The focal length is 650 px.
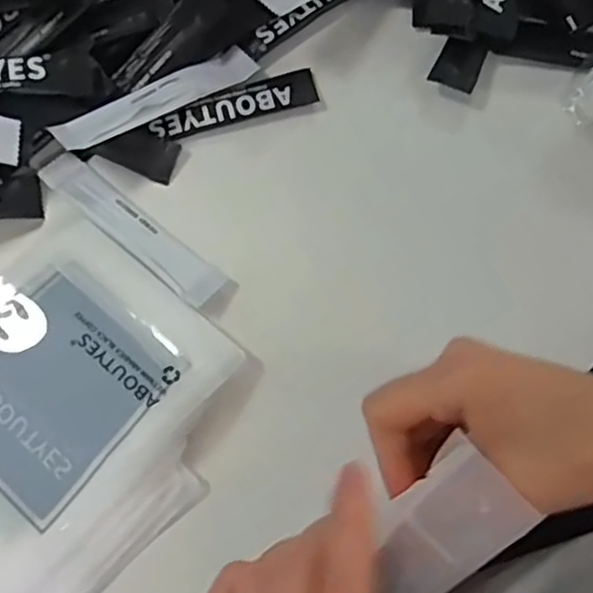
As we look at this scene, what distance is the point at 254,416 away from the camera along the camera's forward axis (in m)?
0.341

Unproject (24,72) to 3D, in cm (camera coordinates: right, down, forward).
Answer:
(-14.5, -11.9, 33.8)

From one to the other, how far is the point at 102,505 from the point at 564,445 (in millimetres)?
209

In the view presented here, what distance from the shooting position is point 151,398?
0.317 m

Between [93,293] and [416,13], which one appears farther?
[416,13]

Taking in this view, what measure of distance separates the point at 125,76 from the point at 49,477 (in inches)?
8.55

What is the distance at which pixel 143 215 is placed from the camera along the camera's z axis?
0.358 metres

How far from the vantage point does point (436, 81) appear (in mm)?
361

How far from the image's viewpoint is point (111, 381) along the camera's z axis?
1.047 ft

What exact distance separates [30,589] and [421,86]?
326mm

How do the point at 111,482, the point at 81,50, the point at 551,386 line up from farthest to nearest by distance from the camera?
the point at 81,50 → the point at 111,482 → the point at 551,386

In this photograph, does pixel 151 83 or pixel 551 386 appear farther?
pixel 151 83

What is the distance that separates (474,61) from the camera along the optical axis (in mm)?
357

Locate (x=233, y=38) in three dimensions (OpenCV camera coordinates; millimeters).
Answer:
(-37, -151, 373)

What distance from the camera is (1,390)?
1.062 feet

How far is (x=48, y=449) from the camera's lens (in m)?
0.317

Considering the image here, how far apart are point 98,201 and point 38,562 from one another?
18.5 cm

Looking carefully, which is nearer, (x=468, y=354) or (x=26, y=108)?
(x=468, y=354)

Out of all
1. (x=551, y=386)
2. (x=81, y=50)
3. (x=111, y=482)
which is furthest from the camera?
(x=81, y=50)

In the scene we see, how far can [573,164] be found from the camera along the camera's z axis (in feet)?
1.146

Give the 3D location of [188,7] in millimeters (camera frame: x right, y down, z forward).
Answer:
(-61, -163, 358)

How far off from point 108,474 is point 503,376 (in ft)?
0.616
